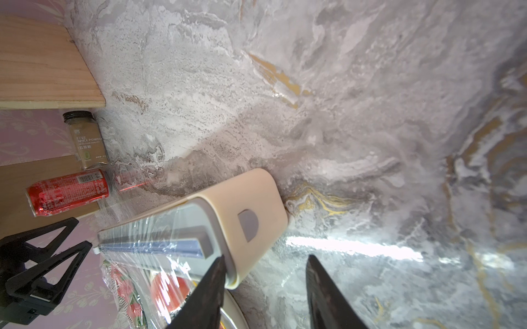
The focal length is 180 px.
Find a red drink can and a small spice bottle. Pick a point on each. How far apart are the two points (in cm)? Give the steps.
Red drink can: pixel (57, 194), depth ≈ 35.1 cm
Small spice bottle: pixel (85, 132), depth ≈ 36.0 cm
Difference in the image plane ≈ 12.1 cm
Depth difference = 36.0 - 35.1 = 0.9 cm
Straight-line distance = √(difference in the image plane² + depth difference²) = √(12.1² + 0.9²) = 12.1 cm
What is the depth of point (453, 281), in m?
0.09
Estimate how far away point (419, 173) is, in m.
0.09
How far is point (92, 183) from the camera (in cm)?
39.0
